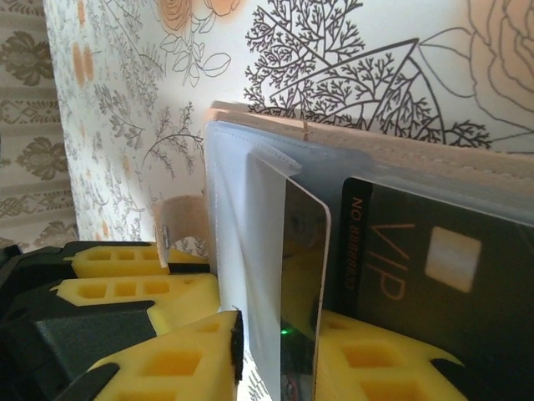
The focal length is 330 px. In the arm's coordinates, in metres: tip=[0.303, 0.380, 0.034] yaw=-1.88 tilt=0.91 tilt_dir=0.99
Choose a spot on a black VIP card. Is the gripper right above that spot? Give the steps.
Black VIP card: at (417, 259)
Going straight down, the gripper lands at: (287, 317)
Error right in the picture ≈ 0.033 m
Error up in the picture ≈ 0.027 m
Picture right, in the arm's axes = (cos(yaw), sin(yaw)) = (cos(-1.88), sin(-1.88)) = (-0.304, -0.953)
Picture up, in the arm's axes = (-sin(yaw), cos(yaw)) = (0.953, -0.304)
Move = error right * picture right + error up * picture up = 0.033 * (-0.304, -0.953) + 0.027 * (0.953, -0.304) = (0.016, -0.040) m
Target = tip + move = (0.303, 0.380) + (0.016, -0.040) = (0.319, 0.340) m
Distance to move = sqrt(0.016^2 + (-0.040)^2) = 0.043 m
Lined up (within 0.02 m)? 0.043 >= 0.02, so no
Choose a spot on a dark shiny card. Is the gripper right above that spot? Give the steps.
Dark shiny card: at (302, 267)
Going straight down, the gripper lands at: (287, 317)
Error right in the picture ≈ 0.005 m
Error up in the picture ≈ 0.017 m
Picture right, in the arm's axes = (cos(yaw), sin(yaw)) = (cos(-1.88), sin(-1.88)) = (-0.304, -0.953)
Picture up, in the arm's axes = (-sin(yaw), cos(yaw)) = (0.953, -0.304)
Move = error right * picture right + error up * picture up = 0.005 * (-0.304, -0.953) + 0.017 * (0.953, -0.304) = (0.015, -0.010) m
Target = tip + move = (0.303, 0.380) + (0.015, -0.010) = (0.318, 0.370) m
Distance to move = sqrt(0.015^2 + (-0.010)^2) = 0.018 m
Lined up (within 0.02 m)? 0.018 < 0.02, so yes
